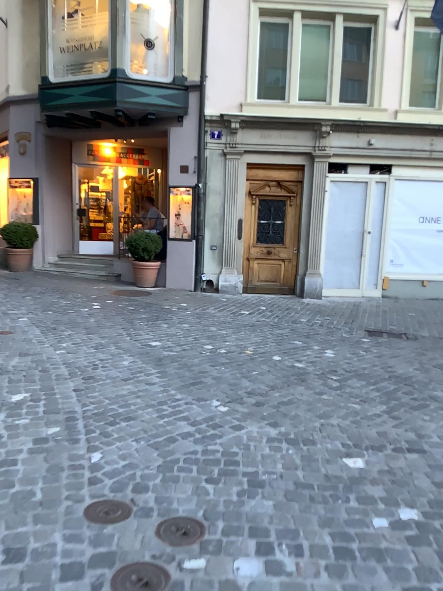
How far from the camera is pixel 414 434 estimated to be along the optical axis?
10.4ft

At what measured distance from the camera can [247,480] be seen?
251 cm

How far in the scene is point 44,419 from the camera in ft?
10.4

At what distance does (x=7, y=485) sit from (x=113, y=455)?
1.76ft

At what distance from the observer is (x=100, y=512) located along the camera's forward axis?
2177 millimetres

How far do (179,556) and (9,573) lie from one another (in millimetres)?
586

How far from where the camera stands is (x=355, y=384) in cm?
418

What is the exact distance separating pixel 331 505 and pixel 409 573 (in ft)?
1.59

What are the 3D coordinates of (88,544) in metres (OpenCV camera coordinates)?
(-0.50, 0.94, 1.97)

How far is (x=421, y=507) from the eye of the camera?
7.64 feet

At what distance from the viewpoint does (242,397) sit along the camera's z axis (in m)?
3.76

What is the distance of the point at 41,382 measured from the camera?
3867 mm

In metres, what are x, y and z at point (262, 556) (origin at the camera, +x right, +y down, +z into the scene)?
(0.15, 0.97, 1.93)

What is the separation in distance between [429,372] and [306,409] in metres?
1.62

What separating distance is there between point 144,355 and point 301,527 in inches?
115

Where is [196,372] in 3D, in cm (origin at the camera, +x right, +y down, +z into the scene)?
(-21, 65, 435)

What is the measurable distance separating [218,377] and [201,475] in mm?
1714

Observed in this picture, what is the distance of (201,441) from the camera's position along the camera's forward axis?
295 cm
